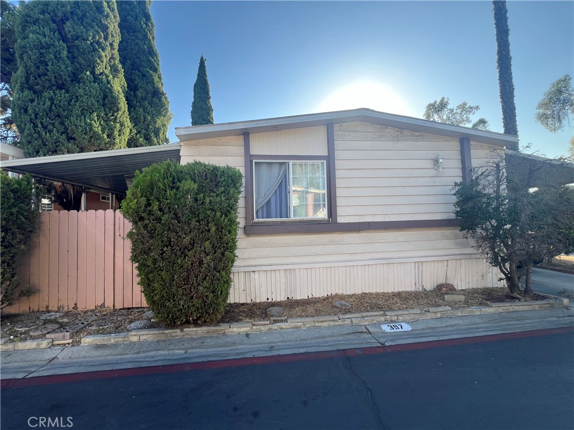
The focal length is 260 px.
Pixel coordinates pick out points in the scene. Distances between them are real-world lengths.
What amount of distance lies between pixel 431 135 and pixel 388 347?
4827mm

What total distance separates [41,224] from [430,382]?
6677 millimetres

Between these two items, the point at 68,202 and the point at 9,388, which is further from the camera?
the point at 68,202

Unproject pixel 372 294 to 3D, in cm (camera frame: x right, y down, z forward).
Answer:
(182, 170, 547)

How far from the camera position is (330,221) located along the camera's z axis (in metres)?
5.45

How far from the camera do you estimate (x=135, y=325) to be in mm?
4082

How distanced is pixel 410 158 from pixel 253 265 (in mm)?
4244

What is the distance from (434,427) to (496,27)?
13.5 meters

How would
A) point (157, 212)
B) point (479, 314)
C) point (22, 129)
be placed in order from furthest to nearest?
point (22, 129), point (479, 314), point (157, 212)

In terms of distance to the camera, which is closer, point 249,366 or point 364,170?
point 249,366

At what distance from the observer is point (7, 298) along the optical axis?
14.1ft

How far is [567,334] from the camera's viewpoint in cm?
400

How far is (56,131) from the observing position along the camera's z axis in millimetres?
8039

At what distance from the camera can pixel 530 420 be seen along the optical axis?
7.59ft

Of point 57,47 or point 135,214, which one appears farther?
point 57,47

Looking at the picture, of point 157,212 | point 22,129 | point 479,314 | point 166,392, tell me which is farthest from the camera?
point 22,129

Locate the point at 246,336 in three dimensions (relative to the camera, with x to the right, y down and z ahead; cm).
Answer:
(-61, 185, 389)

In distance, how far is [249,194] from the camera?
5113 millimetres

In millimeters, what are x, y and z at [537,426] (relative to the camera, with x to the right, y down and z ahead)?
(2198, 1859, 2258)

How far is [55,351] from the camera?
3584 millimetres

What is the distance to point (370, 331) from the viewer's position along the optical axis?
13.4ft

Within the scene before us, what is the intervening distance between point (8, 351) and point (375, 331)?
5.33m

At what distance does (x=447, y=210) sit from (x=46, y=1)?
13542 mm
